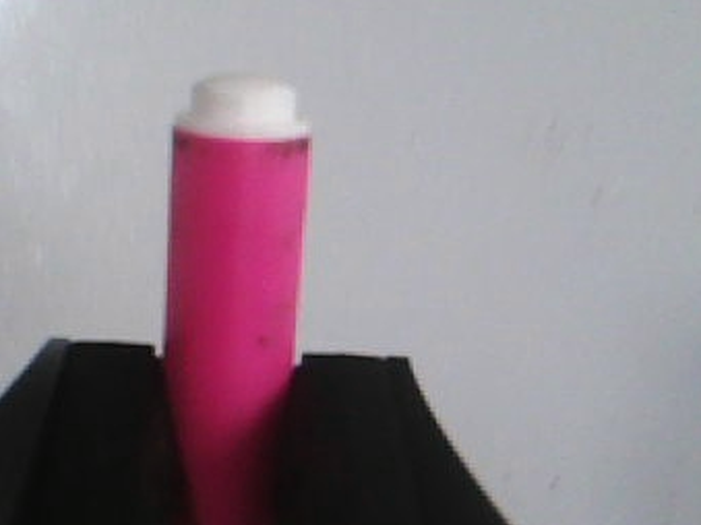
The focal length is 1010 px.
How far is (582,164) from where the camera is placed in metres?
0.278

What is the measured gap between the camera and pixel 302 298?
263 millimetres

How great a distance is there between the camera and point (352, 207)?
268mm

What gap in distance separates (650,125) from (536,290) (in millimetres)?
55

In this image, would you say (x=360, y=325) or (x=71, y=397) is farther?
(x=360, y=325)

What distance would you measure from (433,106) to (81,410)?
189 mm

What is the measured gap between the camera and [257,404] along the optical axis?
0.108 meters

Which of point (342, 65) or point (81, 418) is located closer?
point (81, 418)

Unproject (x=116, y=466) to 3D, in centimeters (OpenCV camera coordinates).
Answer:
(-2.2, 1.9, 9.4)

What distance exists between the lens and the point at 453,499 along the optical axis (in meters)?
0.093

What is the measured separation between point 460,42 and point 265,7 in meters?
0.054

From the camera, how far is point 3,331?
252 mm

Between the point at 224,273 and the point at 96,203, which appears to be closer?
the point at 224,273

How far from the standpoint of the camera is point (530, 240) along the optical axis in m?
0.273

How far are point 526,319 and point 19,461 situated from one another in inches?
7.72

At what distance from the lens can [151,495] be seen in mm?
93

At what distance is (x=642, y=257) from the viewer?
276 millimetres

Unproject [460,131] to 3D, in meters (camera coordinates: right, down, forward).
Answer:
(0.029, -0.035, 0.275)

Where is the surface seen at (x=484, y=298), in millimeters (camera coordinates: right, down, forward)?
(34, 9, 269)

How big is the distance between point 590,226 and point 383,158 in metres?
0.056

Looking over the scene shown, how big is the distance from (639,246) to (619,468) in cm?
5.6
